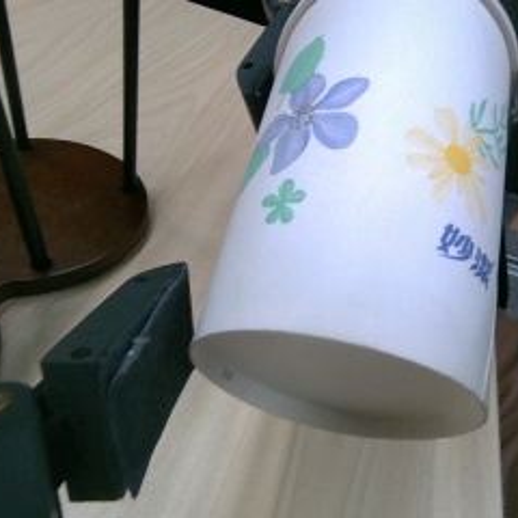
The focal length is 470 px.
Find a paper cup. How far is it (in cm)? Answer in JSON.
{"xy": [346, 333], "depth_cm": 6.9}
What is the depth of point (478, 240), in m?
0.083
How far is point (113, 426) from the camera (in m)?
0.065
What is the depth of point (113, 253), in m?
0.216
